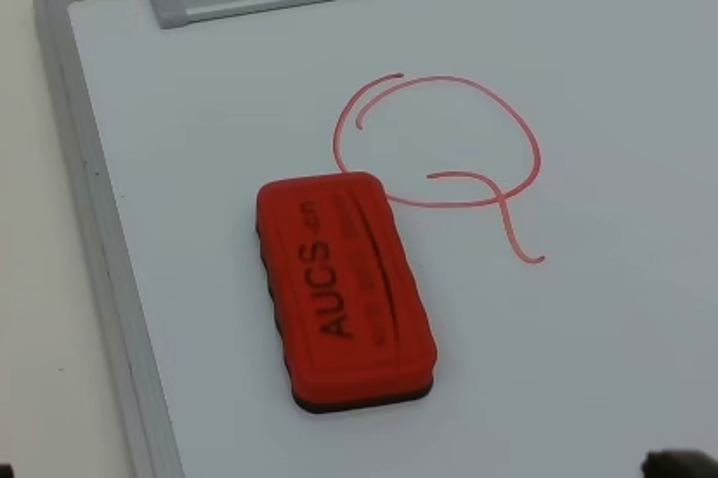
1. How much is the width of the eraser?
I'd say 2.3 inches.
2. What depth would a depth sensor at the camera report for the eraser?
The camera is 17.0 inches from the eraser.
